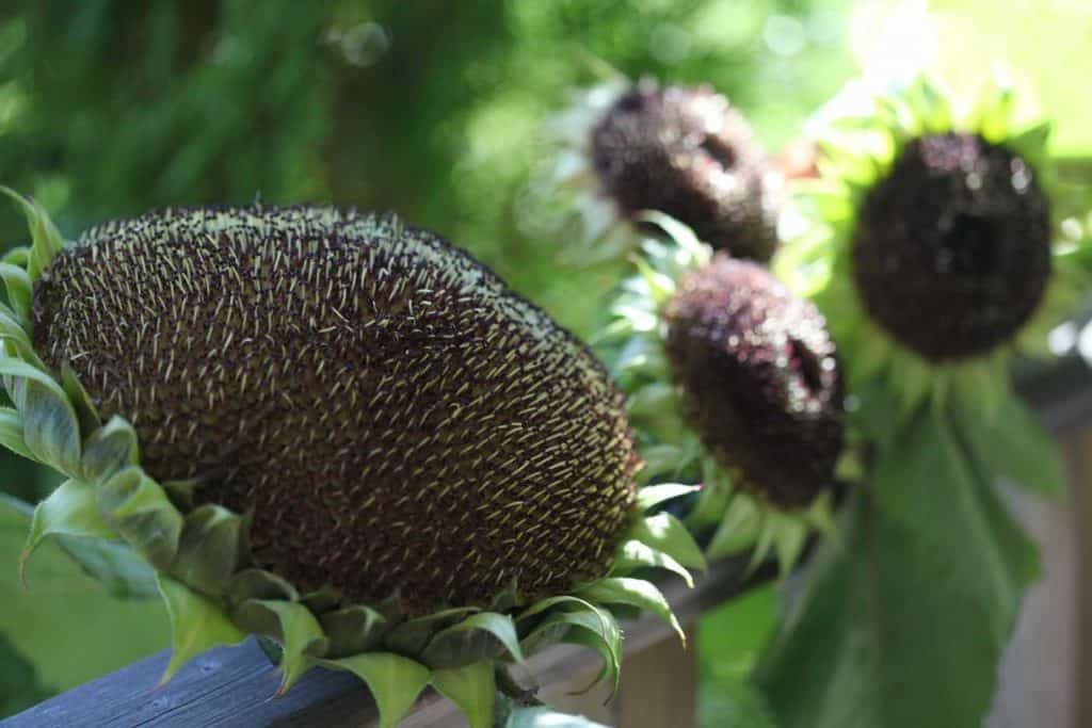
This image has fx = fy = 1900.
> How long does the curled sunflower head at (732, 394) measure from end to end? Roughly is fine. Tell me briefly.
About 16 cm, I think.
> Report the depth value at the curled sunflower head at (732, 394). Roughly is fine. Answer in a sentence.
That's 80 cm.
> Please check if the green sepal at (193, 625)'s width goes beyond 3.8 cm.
no
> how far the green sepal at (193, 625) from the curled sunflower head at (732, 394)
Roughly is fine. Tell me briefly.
Best guess: 30 cm.
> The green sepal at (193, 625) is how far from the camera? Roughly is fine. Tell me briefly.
About 57 cm.
